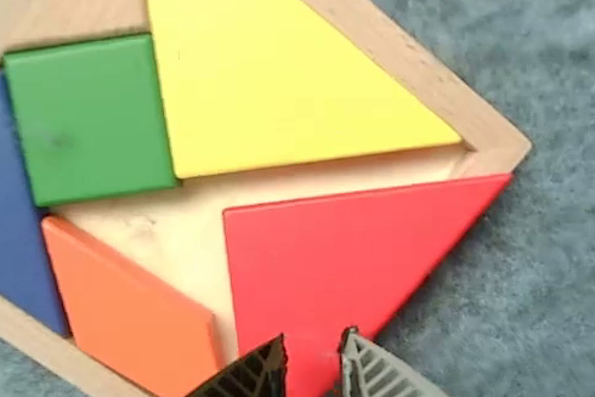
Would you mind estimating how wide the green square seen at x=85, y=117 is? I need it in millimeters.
about 35 mm
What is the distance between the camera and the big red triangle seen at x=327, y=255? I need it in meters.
about 0.131 m
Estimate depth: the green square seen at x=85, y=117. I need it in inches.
about 5.0 in
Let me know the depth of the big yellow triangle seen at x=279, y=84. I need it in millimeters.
about 125 mm
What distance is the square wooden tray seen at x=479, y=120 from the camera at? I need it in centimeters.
about 12.7 cm
